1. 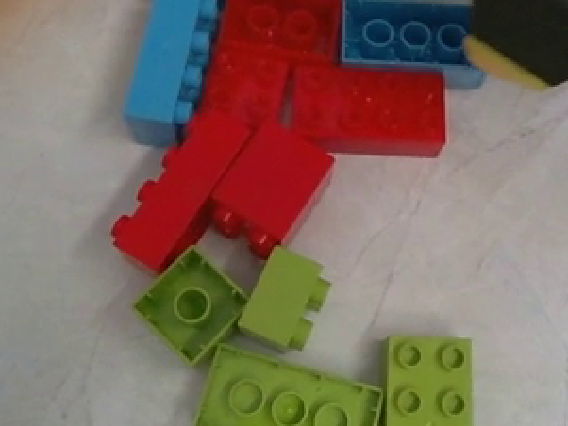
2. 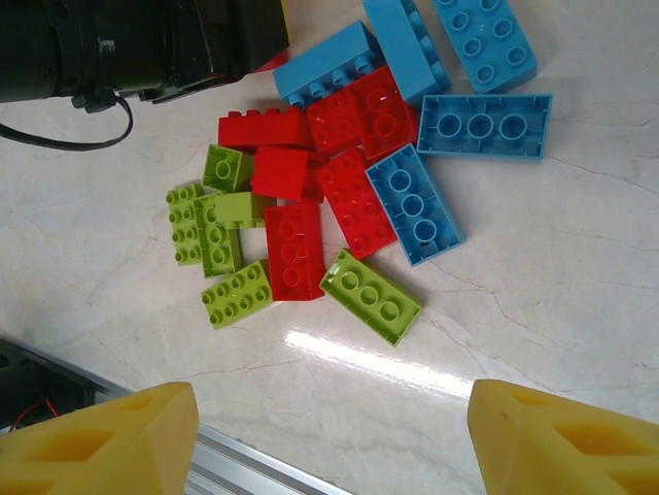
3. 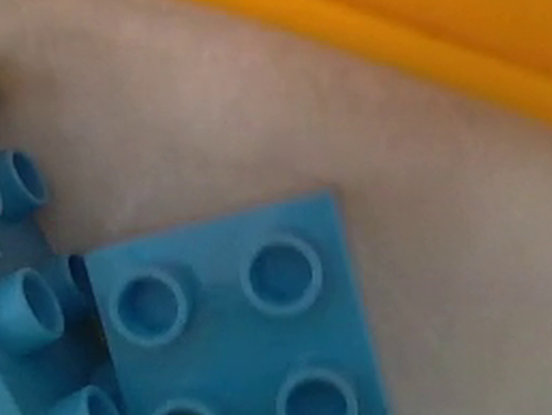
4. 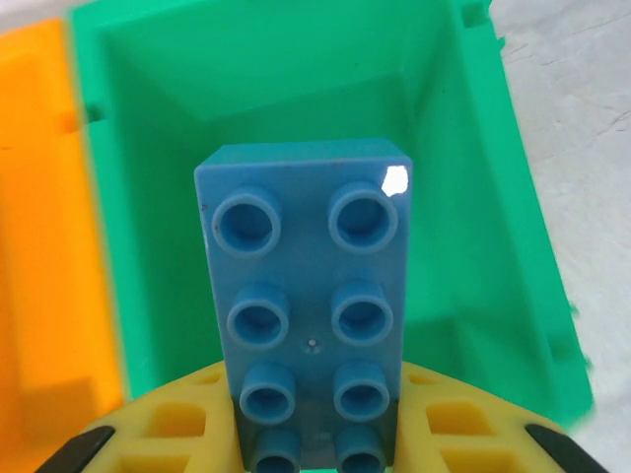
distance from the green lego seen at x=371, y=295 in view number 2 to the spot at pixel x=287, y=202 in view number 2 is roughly 0.091 m
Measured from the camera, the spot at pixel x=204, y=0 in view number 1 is 0.304 m away.
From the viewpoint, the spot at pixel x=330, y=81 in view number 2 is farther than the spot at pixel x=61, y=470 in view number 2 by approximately 0.192 m.
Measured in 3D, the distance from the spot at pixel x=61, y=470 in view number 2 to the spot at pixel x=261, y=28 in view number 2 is 0.229 m.
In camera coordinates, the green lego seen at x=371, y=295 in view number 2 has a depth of 0.261 m.
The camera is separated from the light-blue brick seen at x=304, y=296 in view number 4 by 0.062 m.
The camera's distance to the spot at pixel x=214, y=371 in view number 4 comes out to 0.080 m.
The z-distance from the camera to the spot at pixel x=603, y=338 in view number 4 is 0.166 m.
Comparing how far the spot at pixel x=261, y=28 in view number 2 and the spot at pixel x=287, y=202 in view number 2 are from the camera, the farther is the spot at pixel x=287, y=202 in view number 2.
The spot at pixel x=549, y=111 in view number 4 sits 0.174 m from the camera.
